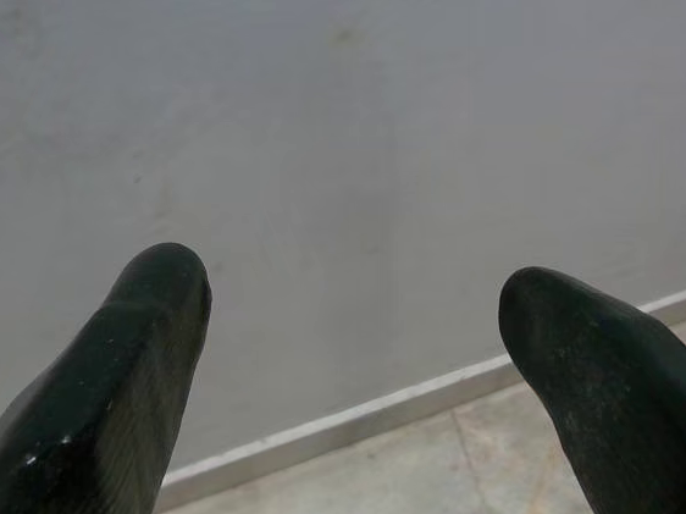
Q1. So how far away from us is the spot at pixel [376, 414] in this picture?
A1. Approx. 32.6 inches

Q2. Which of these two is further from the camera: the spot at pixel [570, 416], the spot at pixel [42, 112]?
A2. The spot at pixel [42, 112]

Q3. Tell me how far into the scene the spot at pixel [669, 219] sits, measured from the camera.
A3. Approx. 32.2 inches

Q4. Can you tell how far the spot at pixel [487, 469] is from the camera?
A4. Approx. 32.3 inches

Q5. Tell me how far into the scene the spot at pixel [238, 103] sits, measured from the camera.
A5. Approx. 17.2 inches

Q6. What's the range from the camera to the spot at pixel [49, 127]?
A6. Approx. 15.4 inches

